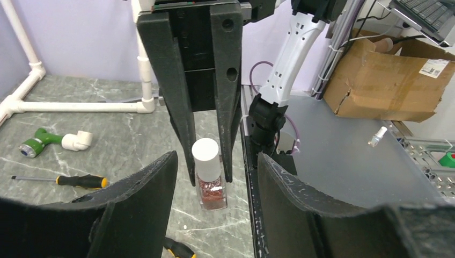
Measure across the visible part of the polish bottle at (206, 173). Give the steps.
Real size ≈ 1.7 cm
Edges: (195, 175), (220, 172)
Apparent size = √((220 − 195)² + (175 − 172)²) = 25 px
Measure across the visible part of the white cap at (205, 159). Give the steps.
Real size ≈ 1.4 cm
Edges: (194, 161), (218, 158)
Apparent size = √((218 − 194)² + (161 − 158)²) = 24 px
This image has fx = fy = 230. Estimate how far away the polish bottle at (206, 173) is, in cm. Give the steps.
Distance from the camera = focal length × real size ÷ apparent size = 230 × 1.7 ÷ 25 = 15.6 cm
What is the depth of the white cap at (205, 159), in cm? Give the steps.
Distance from the camera = focal length × real size ÷ apparent size = 230 × 1.4 ÷ 24 = 13.4 cm
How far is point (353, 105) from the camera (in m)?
0.739
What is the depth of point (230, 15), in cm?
14.7
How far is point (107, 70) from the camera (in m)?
0.799
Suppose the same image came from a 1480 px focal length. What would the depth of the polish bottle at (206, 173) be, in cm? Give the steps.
Distance from the camera = focal length × real size ÷ apparent size = 1480 × 1.7 ÷ 25 = 100.6 cm
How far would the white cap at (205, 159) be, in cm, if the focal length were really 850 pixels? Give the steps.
Distance from the camera = focal length × real size ÷ apparent size = 850 × 1.4 ÷ 24 = 49.6 cm
